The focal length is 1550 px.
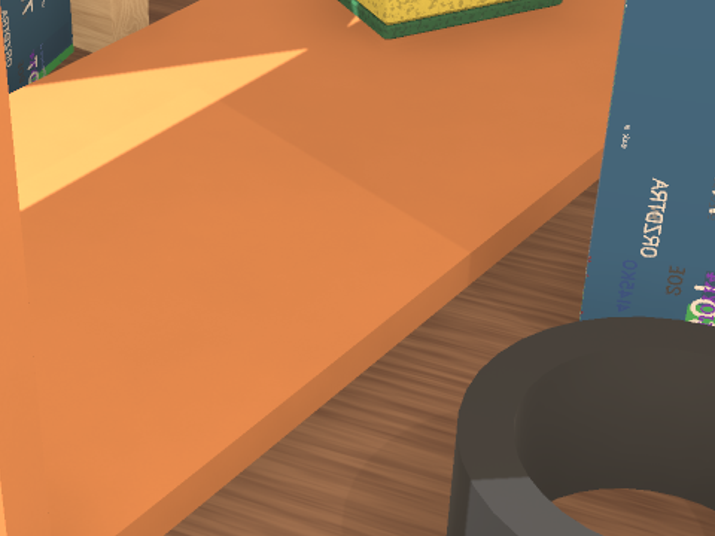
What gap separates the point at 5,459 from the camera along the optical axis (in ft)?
1.099

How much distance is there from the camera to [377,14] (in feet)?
2.038

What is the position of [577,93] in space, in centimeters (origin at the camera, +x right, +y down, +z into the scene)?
(8.3, -6.6, 59.0)

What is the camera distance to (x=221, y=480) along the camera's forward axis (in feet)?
1.369

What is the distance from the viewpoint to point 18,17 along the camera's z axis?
0.582 metres

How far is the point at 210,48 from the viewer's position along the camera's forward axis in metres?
0.612

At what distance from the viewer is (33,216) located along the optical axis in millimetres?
504

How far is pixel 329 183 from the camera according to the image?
1.734ft

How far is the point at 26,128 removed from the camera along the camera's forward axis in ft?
1.813

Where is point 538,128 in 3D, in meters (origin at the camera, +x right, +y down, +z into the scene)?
(0.066, -0.051, 0.566)

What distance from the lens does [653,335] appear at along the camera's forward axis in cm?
40.4
